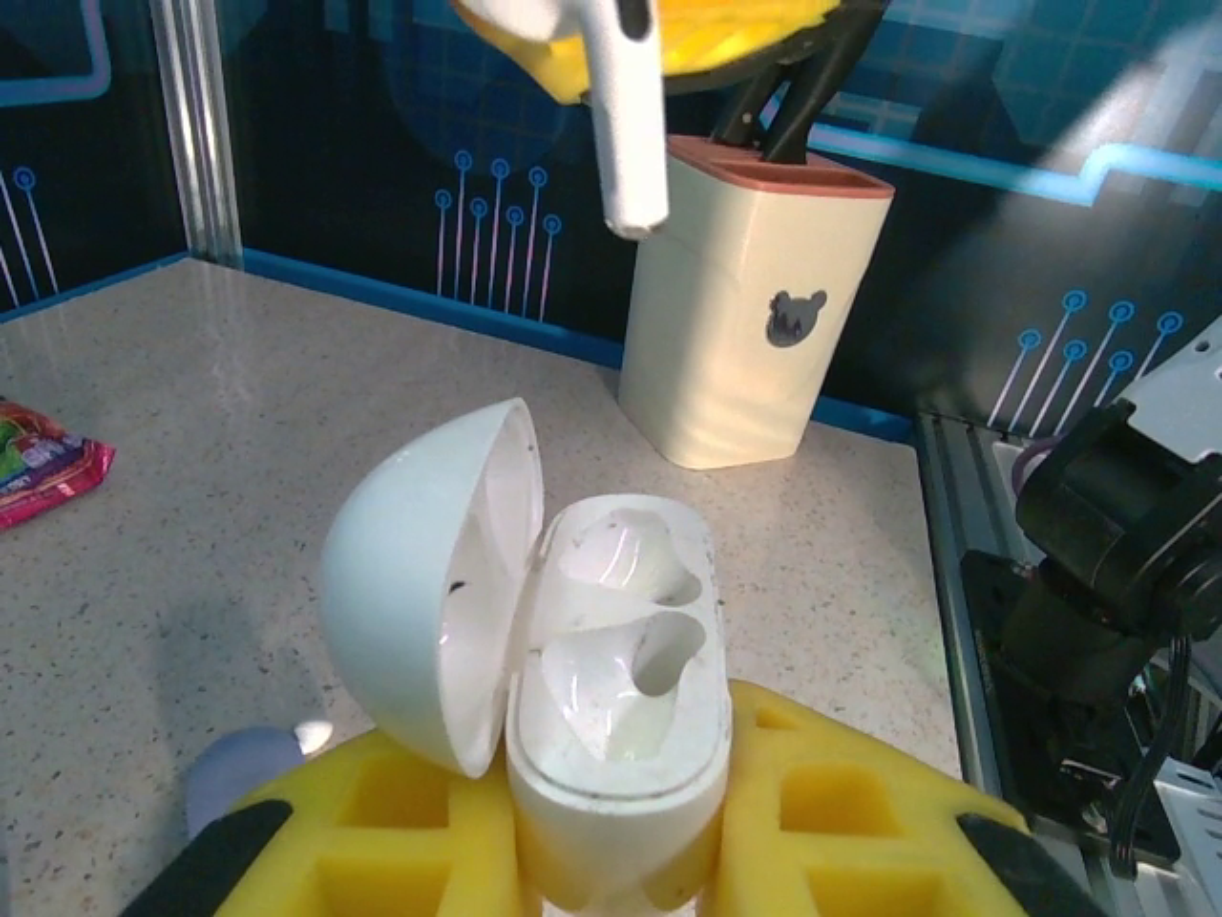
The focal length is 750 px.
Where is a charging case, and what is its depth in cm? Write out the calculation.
Pixel: (569, 640)
Endpoints: (381, 462), (718, 803)
Size in pixels = sqrt((718 - 381)^2 + (803 - 462)^2) = 479 px
Physical size: about 4.2 cm
Distance = focal length * physical size / size in pixels = 750 * 4.2 / 479 = 6.6 cm
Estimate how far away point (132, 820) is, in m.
0.273
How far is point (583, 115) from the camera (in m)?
0.631
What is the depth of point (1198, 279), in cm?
56.0
